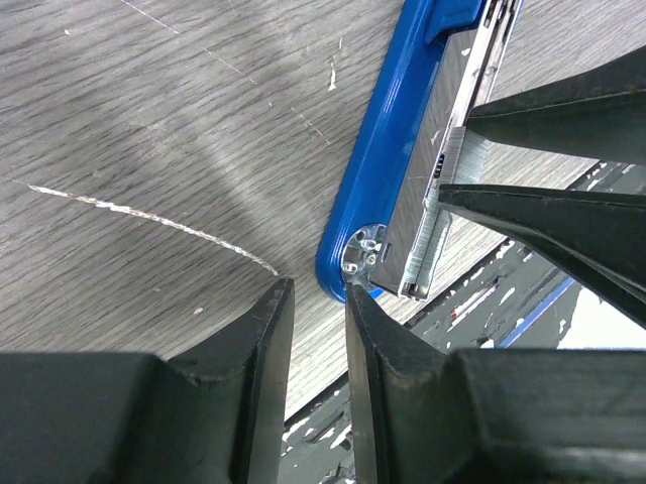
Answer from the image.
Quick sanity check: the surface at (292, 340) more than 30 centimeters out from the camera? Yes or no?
No.
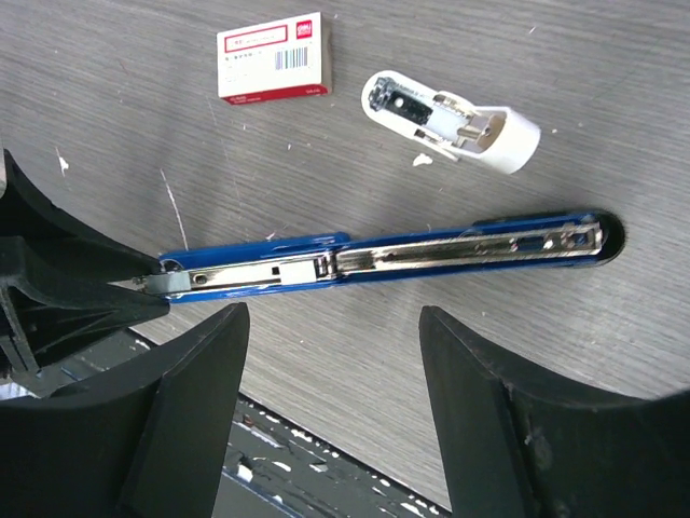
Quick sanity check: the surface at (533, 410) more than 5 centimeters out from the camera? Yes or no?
Yes.
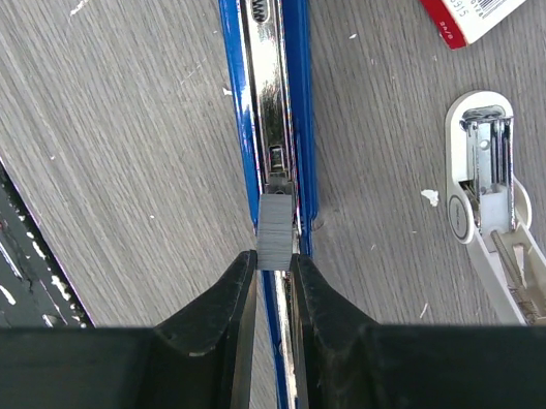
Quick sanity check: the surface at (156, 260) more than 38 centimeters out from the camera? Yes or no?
No.
